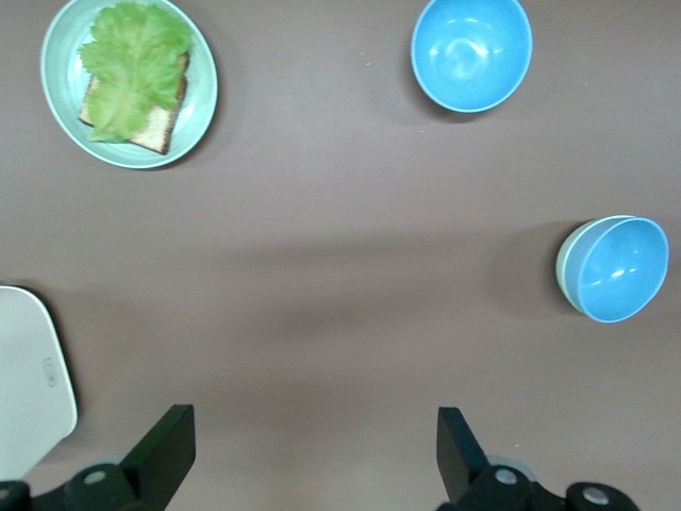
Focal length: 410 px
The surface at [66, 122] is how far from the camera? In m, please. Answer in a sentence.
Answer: Along the camera's viewing axis, the surface at [66, 122] is 0.486 m out.
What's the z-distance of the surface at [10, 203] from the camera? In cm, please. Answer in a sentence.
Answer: The range from the camera to the surface at [10, 203] is 52.5 cm.
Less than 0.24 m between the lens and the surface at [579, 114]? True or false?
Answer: false
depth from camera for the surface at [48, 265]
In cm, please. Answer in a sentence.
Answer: Looking through the camera, the surface at [48, 265] is about 54.5 cm away.
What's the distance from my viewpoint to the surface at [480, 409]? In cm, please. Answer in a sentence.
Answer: The surface at [480, 409] appears at a camera distance of 60.9 cm.
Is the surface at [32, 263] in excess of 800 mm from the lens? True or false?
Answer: false
